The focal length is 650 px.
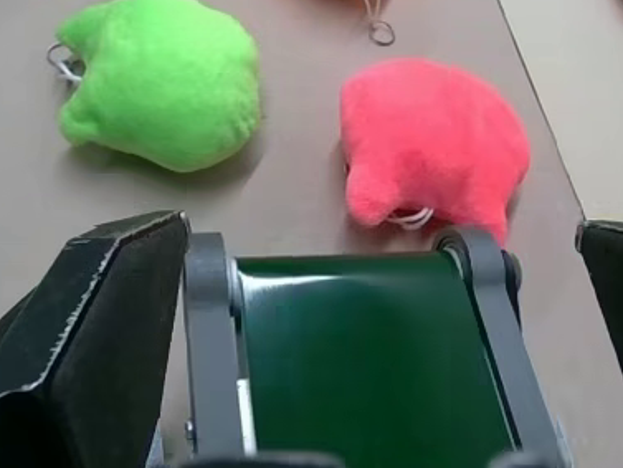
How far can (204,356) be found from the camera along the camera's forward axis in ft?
0.623

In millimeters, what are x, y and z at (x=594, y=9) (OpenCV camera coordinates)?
(194, -154, 429)

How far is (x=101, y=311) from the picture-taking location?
68 millimetres

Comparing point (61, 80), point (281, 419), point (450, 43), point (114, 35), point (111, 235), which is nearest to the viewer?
point (111, 235)

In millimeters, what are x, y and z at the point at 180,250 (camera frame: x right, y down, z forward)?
(-20, 2, 100)

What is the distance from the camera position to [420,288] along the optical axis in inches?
8.58

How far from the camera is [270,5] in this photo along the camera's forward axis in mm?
366

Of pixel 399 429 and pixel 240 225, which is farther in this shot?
pixel 240 225

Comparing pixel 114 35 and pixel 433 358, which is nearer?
pixel 433 358

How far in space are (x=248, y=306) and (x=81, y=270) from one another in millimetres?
136

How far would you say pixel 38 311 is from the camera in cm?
6.5

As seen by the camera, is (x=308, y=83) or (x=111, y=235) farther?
(x=308, y=83)

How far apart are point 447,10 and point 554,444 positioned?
28.6cm

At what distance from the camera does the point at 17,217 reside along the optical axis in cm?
27.0

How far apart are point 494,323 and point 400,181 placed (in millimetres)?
85

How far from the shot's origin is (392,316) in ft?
0.691

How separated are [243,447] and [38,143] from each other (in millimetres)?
180

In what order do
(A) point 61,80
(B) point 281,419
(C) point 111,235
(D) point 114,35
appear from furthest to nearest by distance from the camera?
(A) point 61,80
(D) point 114,35
(B) point 281,419
(C) point 111,235

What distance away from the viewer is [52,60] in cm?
31.6

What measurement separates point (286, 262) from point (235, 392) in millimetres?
49

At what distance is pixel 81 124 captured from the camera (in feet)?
0.890

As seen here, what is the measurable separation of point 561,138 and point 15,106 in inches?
11.06

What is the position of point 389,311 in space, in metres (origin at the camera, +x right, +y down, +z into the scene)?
(0.025, 0.025, 0.211)
